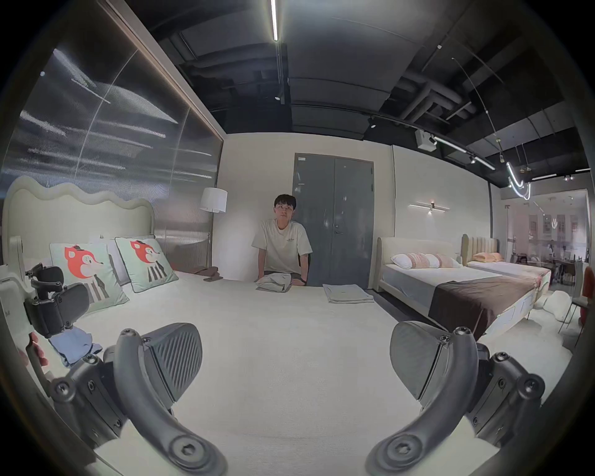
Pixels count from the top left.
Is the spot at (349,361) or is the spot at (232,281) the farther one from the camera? The spot at (232,281) is further away.
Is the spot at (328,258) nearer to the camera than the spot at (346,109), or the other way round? I'd say the spot at (346,109).
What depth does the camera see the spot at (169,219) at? Its depth is about 1.71 m.
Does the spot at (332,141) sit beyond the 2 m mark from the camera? yes
